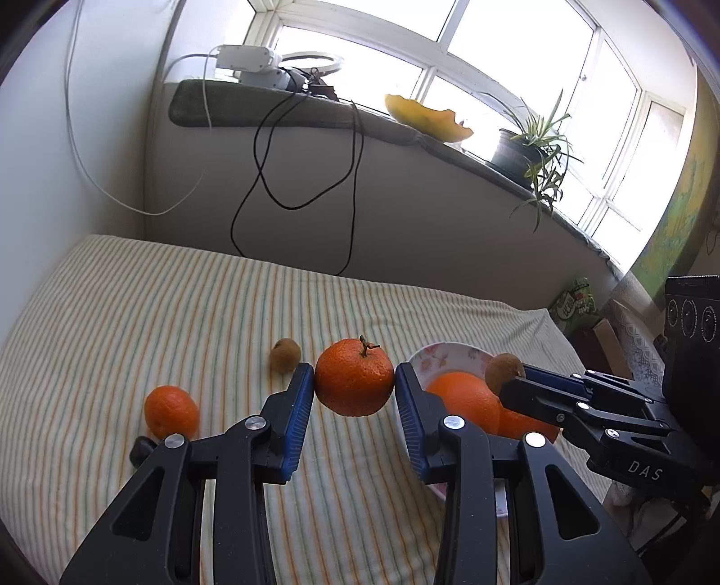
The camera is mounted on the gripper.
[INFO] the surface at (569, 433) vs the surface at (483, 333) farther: surface at (483, 333)
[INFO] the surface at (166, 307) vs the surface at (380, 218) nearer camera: surface at (166, 307)
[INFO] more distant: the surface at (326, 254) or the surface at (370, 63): surface at (370, 63)
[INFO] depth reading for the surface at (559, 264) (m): 0.659
